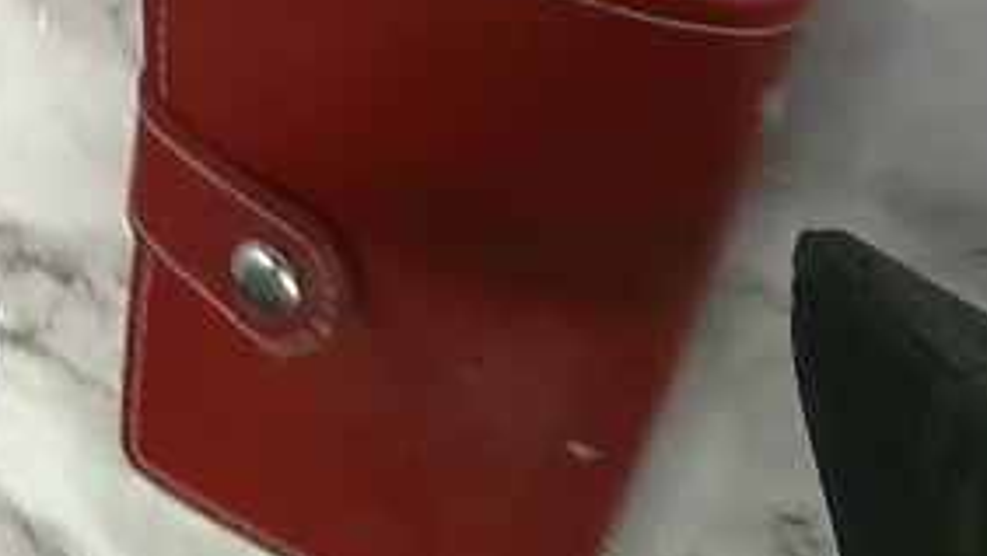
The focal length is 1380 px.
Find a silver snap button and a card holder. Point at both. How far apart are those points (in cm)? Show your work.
Silver snap button: at (267, 284), depth ≈ 17.3 cm
Card holder: at (446, 148), depth ≈ 15.4 cm
Gap across the image ≈ 2.9 cm
Depth gap = 17.3 − 15.4 = 1.9 cm
Total distance = √(gap across the image² + depth gap²) = √(2.9² + 1.9²) = 3.5 cm
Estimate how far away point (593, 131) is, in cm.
14.7
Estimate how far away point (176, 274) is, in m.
0.18
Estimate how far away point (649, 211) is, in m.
0.15
